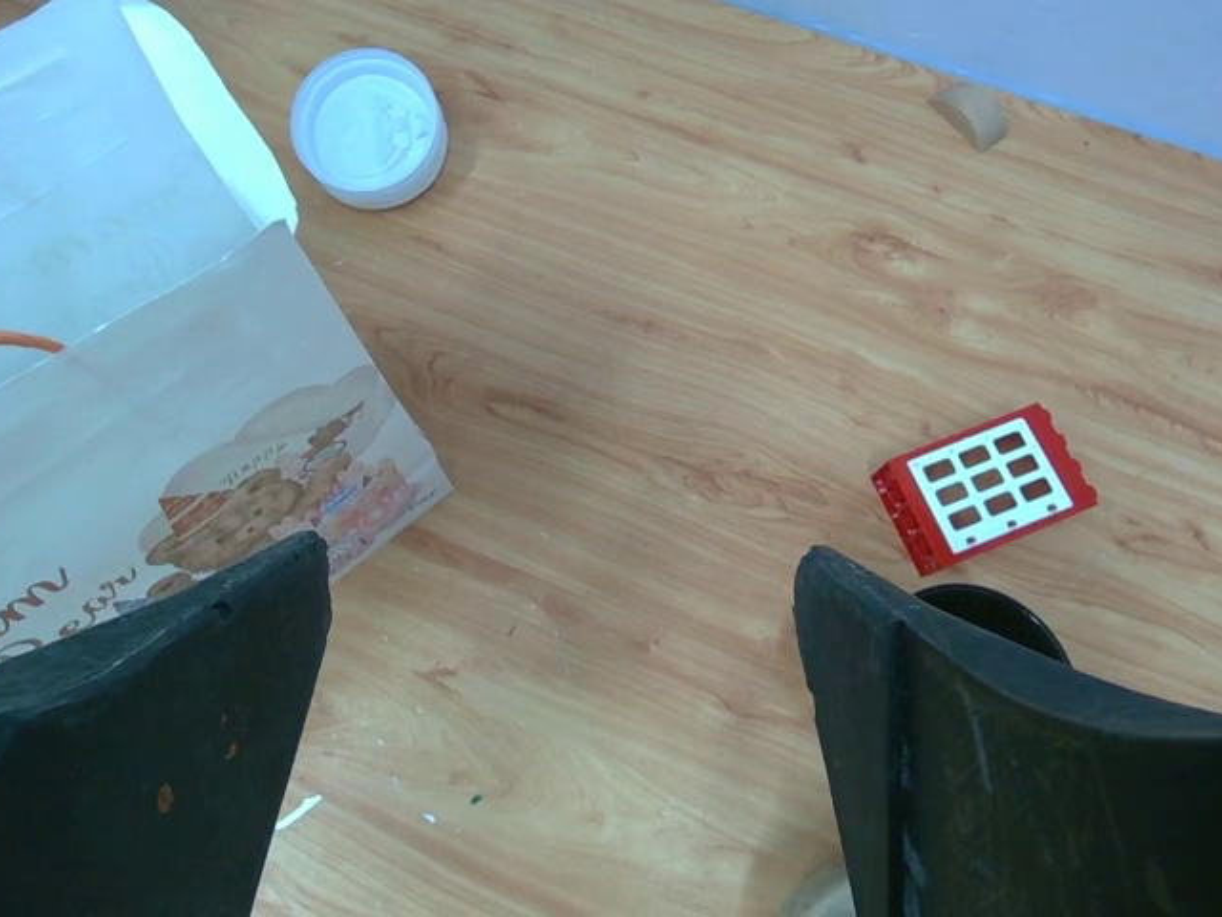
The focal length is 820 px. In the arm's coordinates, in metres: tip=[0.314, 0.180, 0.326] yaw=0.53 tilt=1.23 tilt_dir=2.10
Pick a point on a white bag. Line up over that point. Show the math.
White bag: pixel (14, 214)
Spot straight below the gripper: (588, 684)
Offset right in the image ≈ -0.197 m
Offset up in the image ≈ 0.142 m
Image right, in the arm's axes = (cos(yaw), sin(yaw)) = (cos(0.53), sin(0.53)) = (0.863, 0.506)
Image up, in the arm's axes = (-sin(yaw), cos(yaw)) = (-0.506, 0.863)
Move = offset right * image right + offset up * image up = -0.197 * (0.863, 0.506) + 0.142 * (-0.506, 0.863) = (-0.242, 0.023) m
Target = tip + move = (0.314, 0.180) + (-0.242, 0.023) = (0.072, 0.203) m
Distance to move = sqrt((-0.242)^2 + 0.023^2) = 0.243 m
Lined up before moving (within 0.02 m)? 0.243 >= 0.02, so no
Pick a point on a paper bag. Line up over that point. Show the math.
Paper bag: pixel (210, 434)
Spot straight below the gripper: (588, 684)
Offset right in the image ≈ -0.120 m
Offset up in the image ≈ 0.064 m
Image right, in the arm's axes = (cos(yaw), sin(yaw)) = (cos(0.53), sin(0.53)) = (0.863, 0.506)
Image up, in the arm's axes = (-sin(yaw), cos(yaw)) = (-0.506, 0.863)
Move = offset right * image right + offset up * image up = -0.120 * (0.863, 0.506) + 0.064 * (-0.506, 0.863) = (-0.136, -0.005) m
Target = tip + move = (0.314, 0.180) + (-0.136, -0.005) = (0.178, 0.175) m
Distance to move = sqrt((-0.136)^2 + (-0.005)^2) = 0.136 m
Lined up before moving (within 0.02 m)? 0.136 >= 0.02, so no
